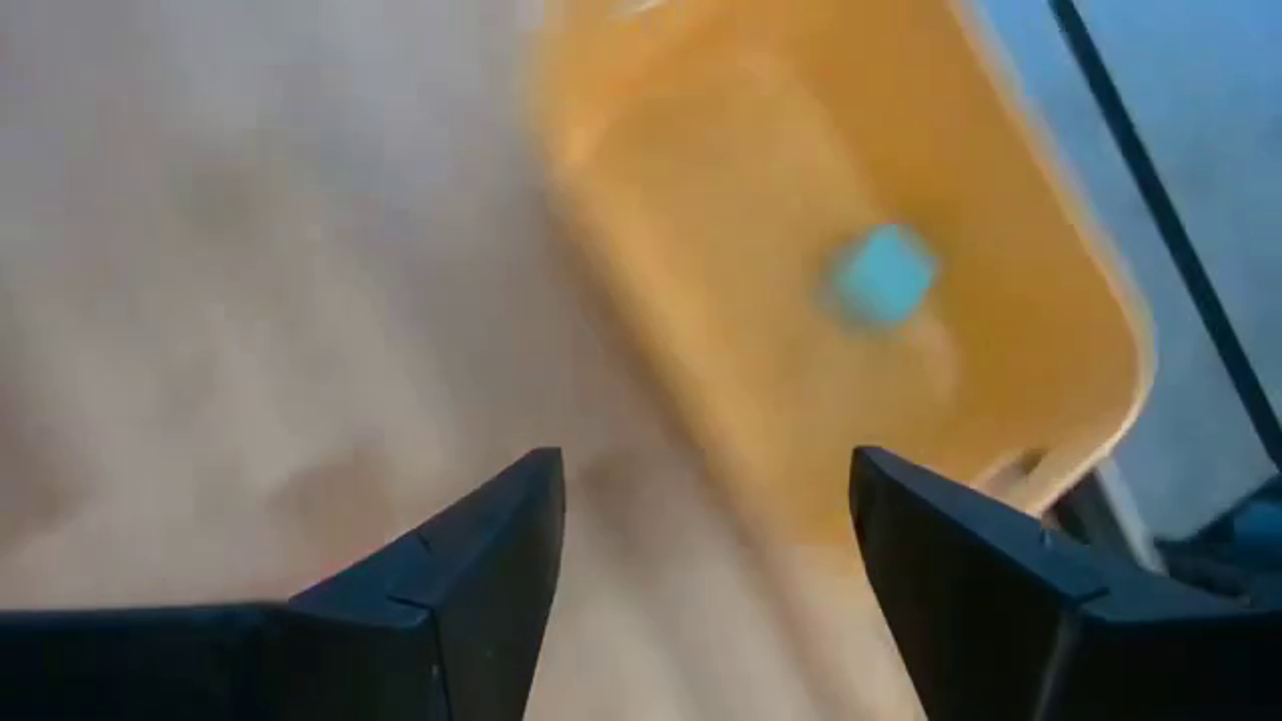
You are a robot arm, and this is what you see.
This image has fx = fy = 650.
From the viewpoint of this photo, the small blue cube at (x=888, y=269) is 25 centimeters away.
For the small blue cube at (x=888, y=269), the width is 4 centimeters.
